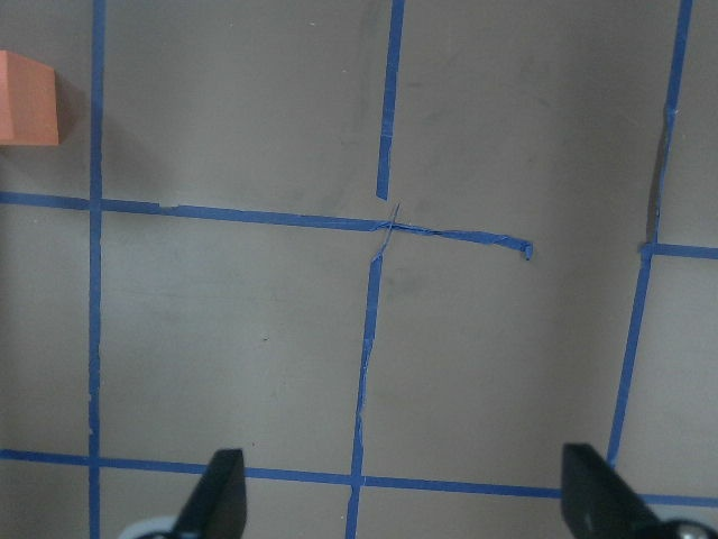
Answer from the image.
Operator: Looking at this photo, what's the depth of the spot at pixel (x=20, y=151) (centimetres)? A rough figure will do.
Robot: 44 centimetres
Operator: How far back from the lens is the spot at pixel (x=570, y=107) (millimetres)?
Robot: 438 millimetres
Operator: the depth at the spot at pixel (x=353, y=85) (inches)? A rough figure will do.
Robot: 17 inches
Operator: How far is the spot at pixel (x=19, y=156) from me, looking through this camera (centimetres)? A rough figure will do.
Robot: 44 centimetres
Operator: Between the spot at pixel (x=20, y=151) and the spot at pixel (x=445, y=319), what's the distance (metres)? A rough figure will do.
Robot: 0.40 metres
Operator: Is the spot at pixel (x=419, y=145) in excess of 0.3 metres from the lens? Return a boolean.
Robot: true
